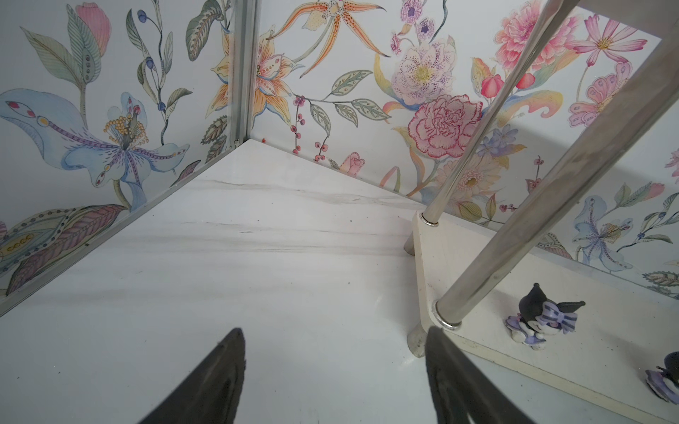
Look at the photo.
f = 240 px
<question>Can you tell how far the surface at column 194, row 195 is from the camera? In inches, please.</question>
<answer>14.0</answer>
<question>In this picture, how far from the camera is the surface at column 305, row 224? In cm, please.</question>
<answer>38.0</answer>
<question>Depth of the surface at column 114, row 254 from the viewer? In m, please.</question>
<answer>0.255</answer>
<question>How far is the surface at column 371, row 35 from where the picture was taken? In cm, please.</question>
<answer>45.8</answer>
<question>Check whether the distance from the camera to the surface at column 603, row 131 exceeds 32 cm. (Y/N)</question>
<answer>N</answer>
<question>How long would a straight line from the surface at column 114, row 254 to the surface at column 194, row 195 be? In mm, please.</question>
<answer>122</answer>
